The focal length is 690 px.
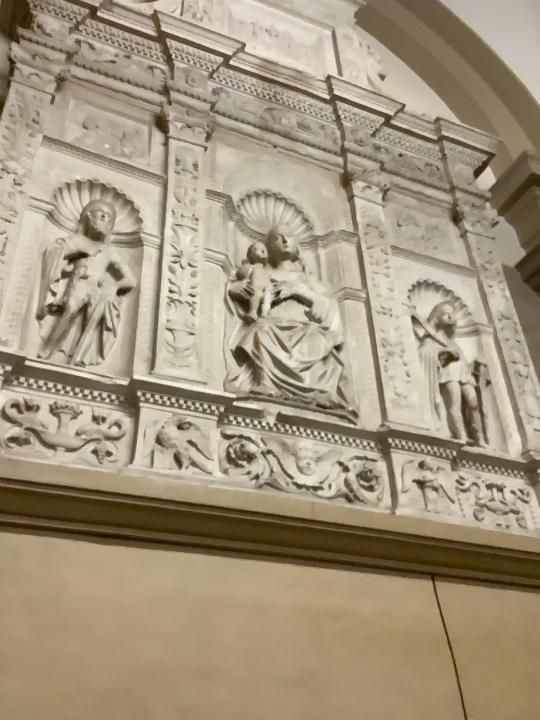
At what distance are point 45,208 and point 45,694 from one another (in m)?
1.41

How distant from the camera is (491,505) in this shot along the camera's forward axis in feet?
7.15

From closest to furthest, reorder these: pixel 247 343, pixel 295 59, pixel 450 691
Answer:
1. pixel 450 691
2. pixel 247 343
3. pixel 295 59

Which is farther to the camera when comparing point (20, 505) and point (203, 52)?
point (203, 52)

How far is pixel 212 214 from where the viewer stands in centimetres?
245

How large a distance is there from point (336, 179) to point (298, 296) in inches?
30.5

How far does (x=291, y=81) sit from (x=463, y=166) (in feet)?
3.00

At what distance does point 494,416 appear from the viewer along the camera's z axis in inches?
98.1

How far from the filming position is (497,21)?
154 inches

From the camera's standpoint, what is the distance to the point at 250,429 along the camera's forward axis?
76.8 inches

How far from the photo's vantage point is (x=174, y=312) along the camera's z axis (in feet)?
6.91

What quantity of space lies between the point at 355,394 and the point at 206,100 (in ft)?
4.60

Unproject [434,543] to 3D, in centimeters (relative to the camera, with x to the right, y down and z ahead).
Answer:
(45, 50, 187)

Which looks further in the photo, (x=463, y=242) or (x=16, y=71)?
(x=463, y=242)

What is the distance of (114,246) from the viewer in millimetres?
2196

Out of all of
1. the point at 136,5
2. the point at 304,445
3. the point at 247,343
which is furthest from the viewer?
the point at 136,5

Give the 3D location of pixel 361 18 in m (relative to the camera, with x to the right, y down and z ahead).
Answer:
(0.55, -2.04, 4.08)

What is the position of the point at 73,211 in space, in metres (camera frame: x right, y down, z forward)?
(-0.63, -0.48, 2.19)

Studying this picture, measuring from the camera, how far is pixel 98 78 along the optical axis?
2588 mm

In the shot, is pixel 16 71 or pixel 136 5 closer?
pixel 16 71

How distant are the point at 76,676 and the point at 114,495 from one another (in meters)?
0.37

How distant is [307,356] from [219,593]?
878mm

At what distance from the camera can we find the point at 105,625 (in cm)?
146
